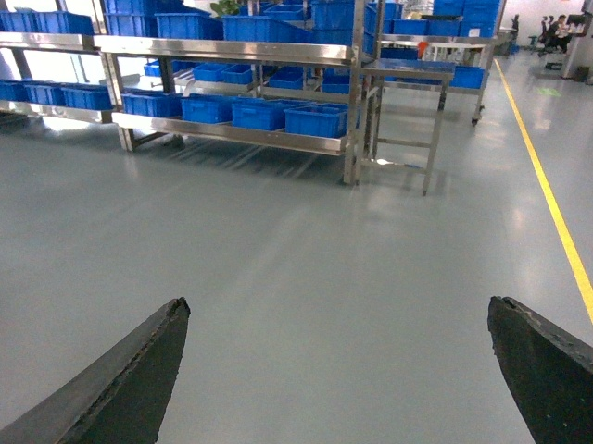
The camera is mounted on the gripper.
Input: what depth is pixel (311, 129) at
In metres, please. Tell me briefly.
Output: The estimated depth of pixel (311, 129) from the camera is 2.379 metres.
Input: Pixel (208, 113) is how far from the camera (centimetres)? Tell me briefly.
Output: Along the camera's viewing axis, pixel (208, 113) is 267.1 centimetres out.
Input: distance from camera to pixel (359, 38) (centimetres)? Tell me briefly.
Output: Measured from the camera, pixel (359, 38) is 210.8 centimetres away.
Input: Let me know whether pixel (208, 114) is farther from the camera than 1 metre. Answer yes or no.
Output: Yes.
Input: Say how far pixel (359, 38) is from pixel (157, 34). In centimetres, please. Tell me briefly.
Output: Pixel (157, 34) lies at a distance from pixel (359, 38) of about 139.0 centimetres.
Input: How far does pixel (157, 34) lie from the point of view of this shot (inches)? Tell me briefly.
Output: The camera sees pixel (157, 34) at a depth of 98.9 inches.
